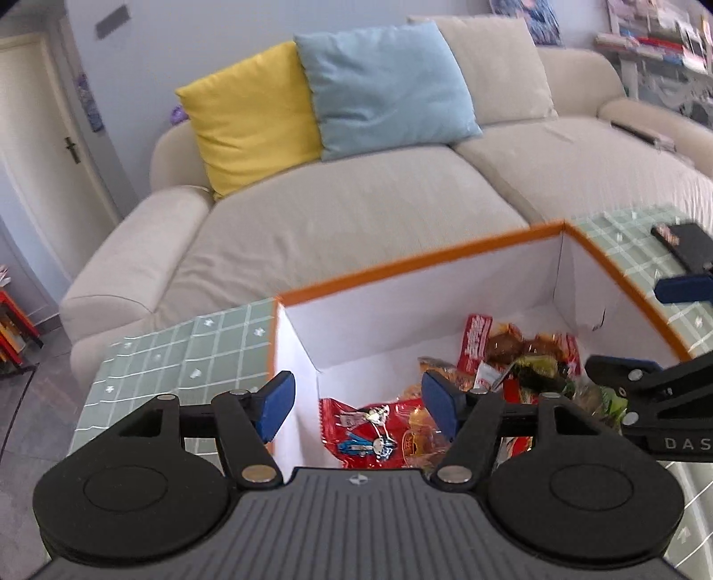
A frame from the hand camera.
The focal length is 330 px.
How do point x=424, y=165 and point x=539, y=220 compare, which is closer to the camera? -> Point x=539, y=220
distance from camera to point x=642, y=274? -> Approximately 0.336m
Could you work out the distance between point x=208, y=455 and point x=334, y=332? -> Approximately 0.193m
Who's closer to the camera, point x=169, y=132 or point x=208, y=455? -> Point x=208, y=455
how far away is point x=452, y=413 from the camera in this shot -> Approximately 0.102m
